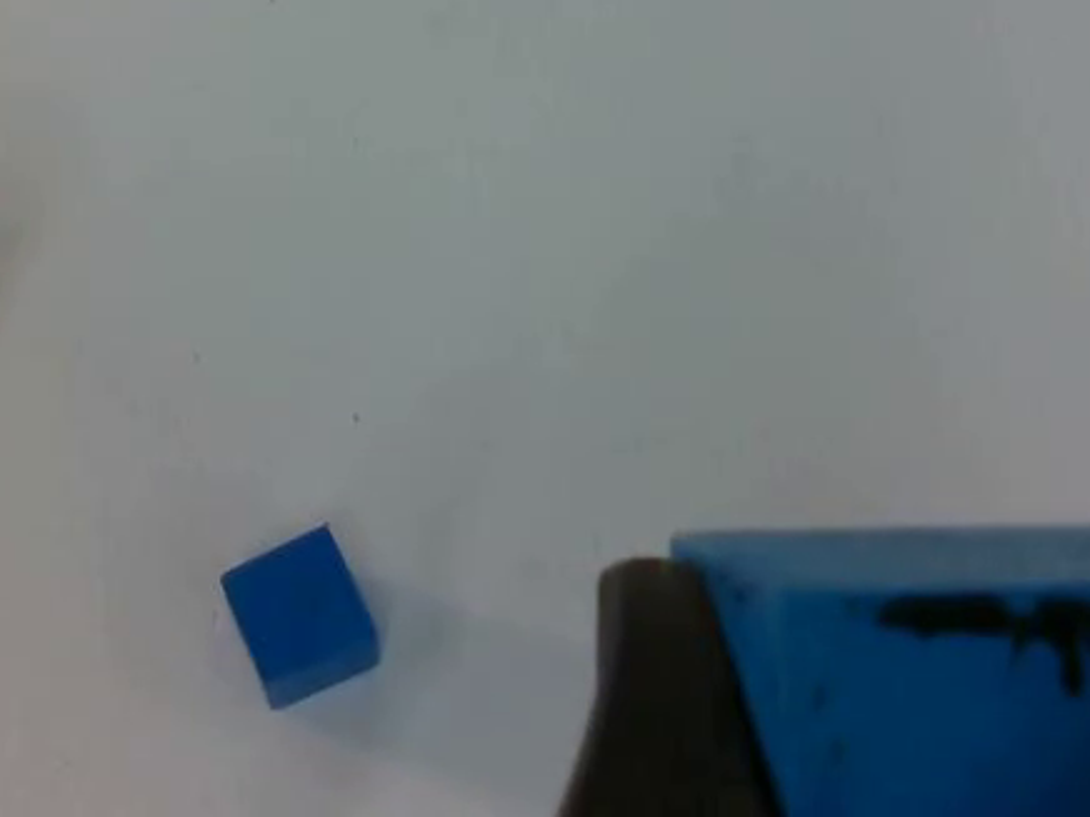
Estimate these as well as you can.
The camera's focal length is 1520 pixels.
Q1. i wonder if the small blue cube is wider than 0.6 inches
A1. yes

Q2. Tell me how far it is between the large blue block located at (976, 665) and the small blue cube located at (301, 613).
A2. 11.5 inches

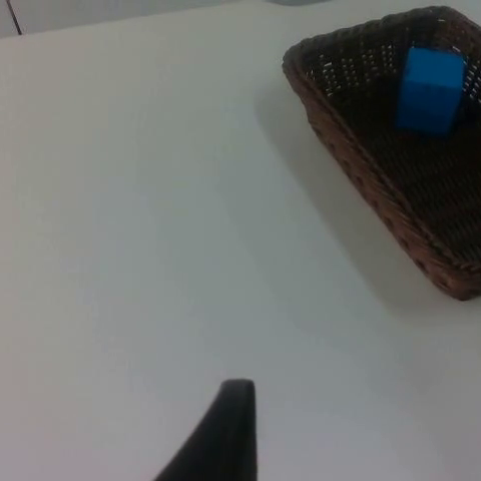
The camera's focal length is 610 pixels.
Q3. i wonder if the blue cube is wider than 3 inches
A3. no

Q4. Tell me how far it is between the blue cube located at (433, 90) and the basket located at (370, 197).
A4. 4.2 inches

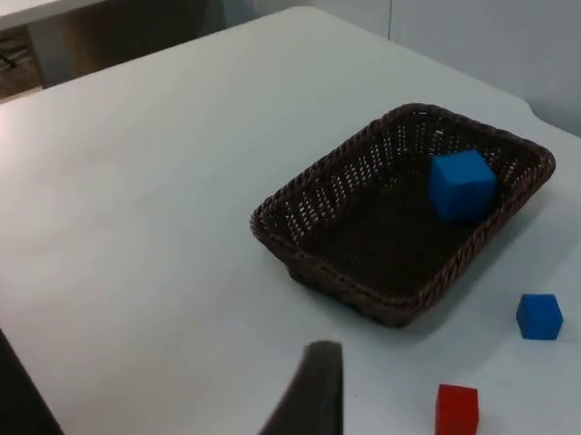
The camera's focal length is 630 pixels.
Q5. Tell me how far it is between the red cube located at (457, 410) and the basket located at (270, 221).
A5. 9.3 inches

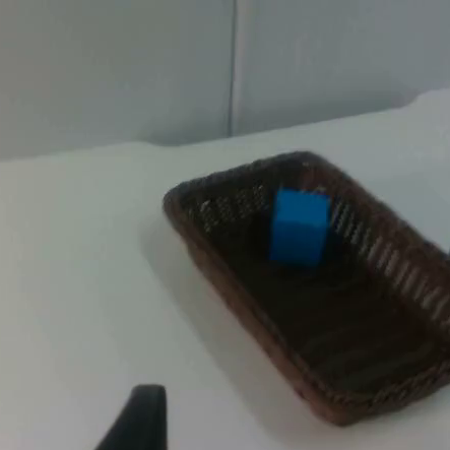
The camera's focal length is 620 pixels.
Q6. Tell me how far it is between the big blue cube located at (300, 227) and the basket located at (261, 328).
A6. 5.0 inches

